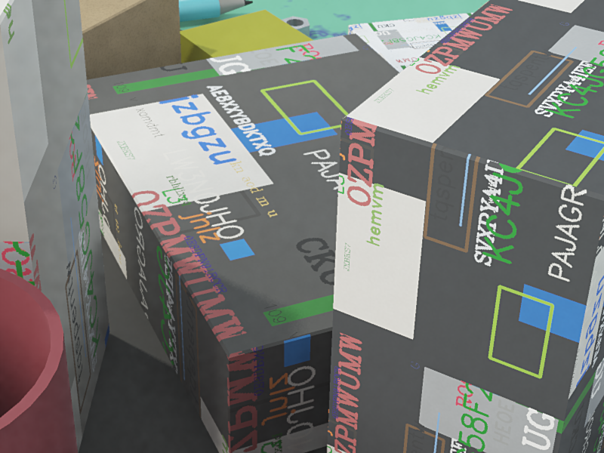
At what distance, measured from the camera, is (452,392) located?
0.285 meters

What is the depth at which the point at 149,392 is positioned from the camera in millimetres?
440

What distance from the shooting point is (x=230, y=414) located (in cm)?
38.9

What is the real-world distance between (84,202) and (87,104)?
0.034 m

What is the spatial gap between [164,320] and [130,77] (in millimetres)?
136

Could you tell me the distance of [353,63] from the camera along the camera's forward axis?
1.806 ft

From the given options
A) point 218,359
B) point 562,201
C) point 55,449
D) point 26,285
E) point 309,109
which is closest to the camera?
point 562,201

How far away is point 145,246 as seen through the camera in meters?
0.451

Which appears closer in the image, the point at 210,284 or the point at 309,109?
the point at 210,284

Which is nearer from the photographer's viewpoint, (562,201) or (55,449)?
(562,201)

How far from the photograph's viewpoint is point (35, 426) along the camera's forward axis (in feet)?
0.892

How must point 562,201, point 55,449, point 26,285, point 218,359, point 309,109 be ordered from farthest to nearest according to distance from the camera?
point 309,109
point 218,359
point 26,285
point 55,449
point 562,201

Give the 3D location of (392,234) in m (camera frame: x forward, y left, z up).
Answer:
(0.271, -0.021, -0.002)

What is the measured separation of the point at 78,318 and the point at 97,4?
0.212 m

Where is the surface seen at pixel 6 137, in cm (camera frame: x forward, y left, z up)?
(31.3, 7.8, 2.3)

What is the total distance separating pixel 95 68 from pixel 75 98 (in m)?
0.171

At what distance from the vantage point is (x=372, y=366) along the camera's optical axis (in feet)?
0.967

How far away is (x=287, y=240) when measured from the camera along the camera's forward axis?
0.429 m

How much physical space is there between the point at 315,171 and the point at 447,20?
20.0 centimetres

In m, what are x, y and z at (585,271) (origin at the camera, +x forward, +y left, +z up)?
(0.247, -0.059, -0.009)

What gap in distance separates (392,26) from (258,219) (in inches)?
8.69

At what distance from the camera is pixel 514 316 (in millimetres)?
263

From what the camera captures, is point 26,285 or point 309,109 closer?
point 26,285
